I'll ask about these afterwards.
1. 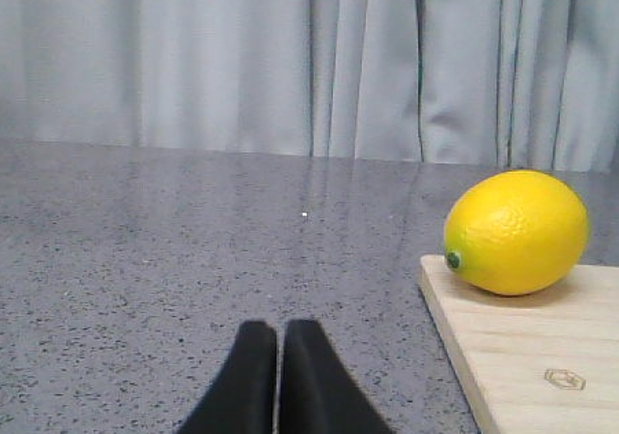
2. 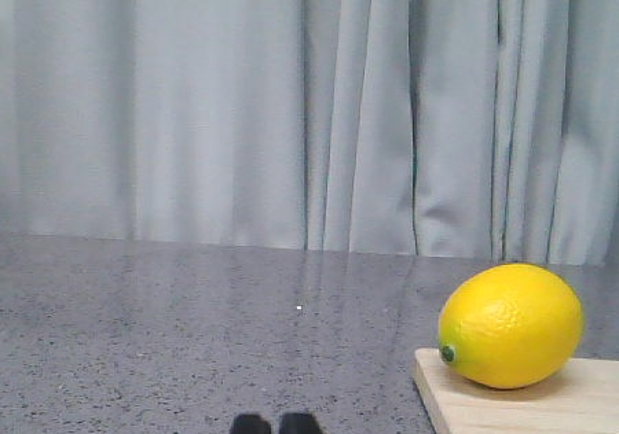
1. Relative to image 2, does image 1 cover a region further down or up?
down
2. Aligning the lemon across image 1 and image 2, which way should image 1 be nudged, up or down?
down
